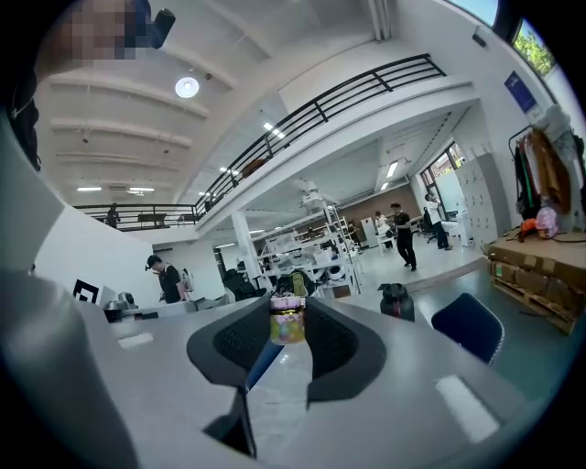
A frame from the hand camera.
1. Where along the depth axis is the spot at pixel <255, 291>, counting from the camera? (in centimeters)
258.6 cm
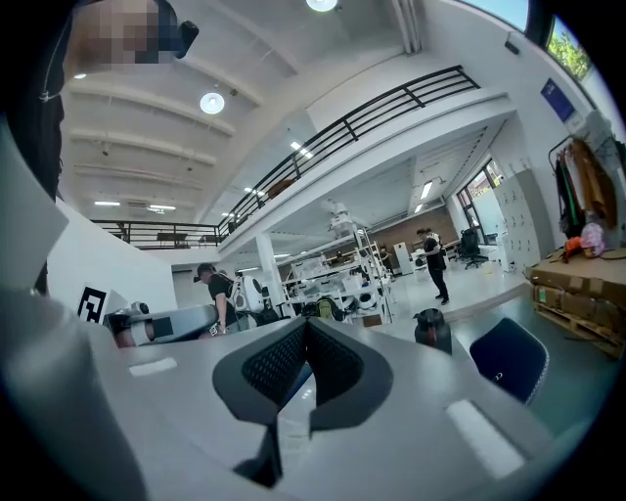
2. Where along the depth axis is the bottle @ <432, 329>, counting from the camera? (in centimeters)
35.2 cm
